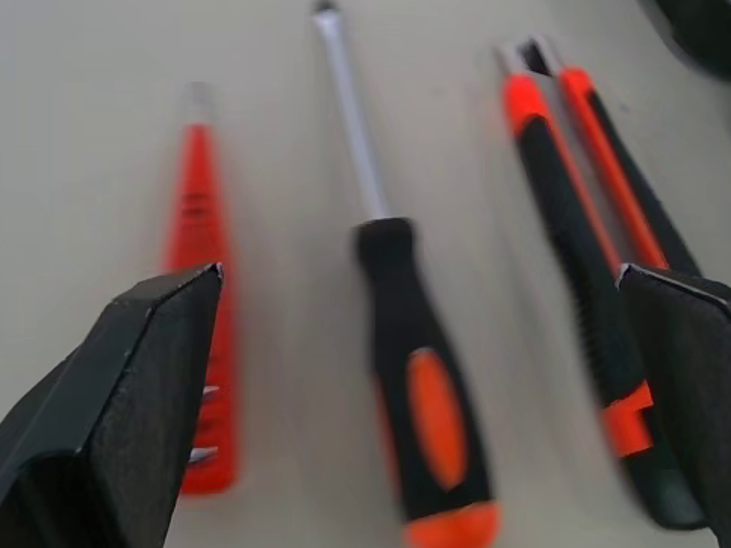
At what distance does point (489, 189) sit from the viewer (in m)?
0.191

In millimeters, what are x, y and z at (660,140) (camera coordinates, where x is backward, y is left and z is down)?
(-204, -102, -47)

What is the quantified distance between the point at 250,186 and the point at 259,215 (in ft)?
0.034

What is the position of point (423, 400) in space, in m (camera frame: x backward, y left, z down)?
(-0.146, -0.014, 0.031)

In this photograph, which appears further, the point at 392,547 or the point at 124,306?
the point at 392,547

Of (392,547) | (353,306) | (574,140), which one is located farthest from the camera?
(574,140)

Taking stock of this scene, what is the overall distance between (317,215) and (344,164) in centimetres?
2.1

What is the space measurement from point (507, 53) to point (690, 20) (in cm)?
6.9

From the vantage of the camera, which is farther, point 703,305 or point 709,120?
point 709,120

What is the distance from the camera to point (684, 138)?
20.4 cm

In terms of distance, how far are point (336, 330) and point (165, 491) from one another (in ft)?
0.302

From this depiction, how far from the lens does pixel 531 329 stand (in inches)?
6.75

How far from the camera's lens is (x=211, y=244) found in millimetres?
171

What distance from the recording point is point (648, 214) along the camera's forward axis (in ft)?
0.594

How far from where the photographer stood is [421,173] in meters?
0.191

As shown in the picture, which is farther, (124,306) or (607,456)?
(607,456)

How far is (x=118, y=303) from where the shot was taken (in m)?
0.077

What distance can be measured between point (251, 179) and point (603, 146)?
113mm

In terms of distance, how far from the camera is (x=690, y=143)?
0.203 m

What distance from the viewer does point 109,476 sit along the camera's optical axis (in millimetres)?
62

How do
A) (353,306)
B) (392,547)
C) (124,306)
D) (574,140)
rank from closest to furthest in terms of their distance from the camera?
(124,306)
(392,547)
(353,306)
(574,140)

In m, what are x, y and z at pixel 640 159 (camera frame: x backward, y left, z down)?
(-0.200, -0.093, -0.039)

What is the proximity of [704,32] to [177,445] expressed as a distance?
0.741 ft
